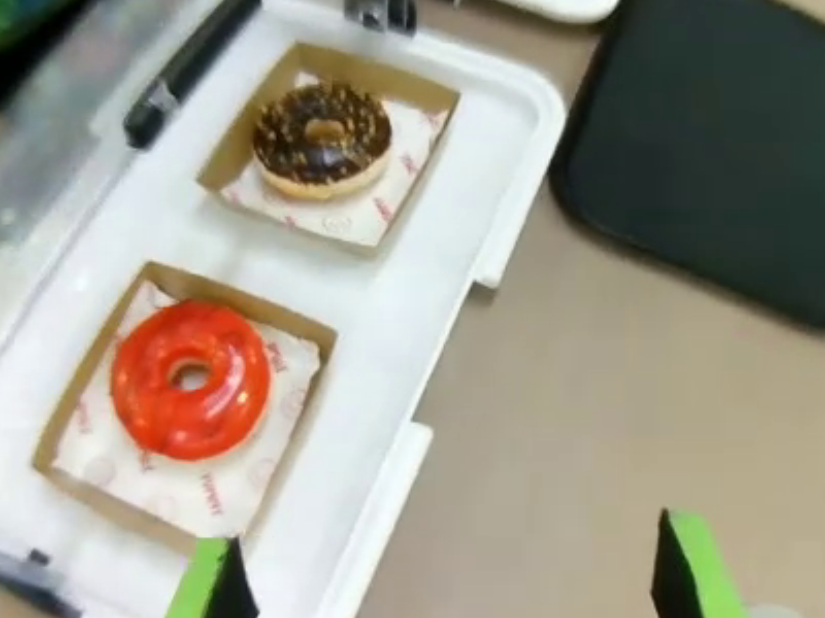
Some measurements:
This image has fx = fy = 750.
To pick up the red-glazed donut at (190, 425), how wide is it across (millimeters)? 90
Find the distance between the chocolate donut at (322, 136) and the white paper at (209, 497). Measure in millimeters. 243
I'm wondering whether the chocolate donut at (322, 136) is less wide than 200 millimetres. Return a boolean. true
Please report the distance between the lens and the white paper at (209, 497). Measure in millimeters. 402
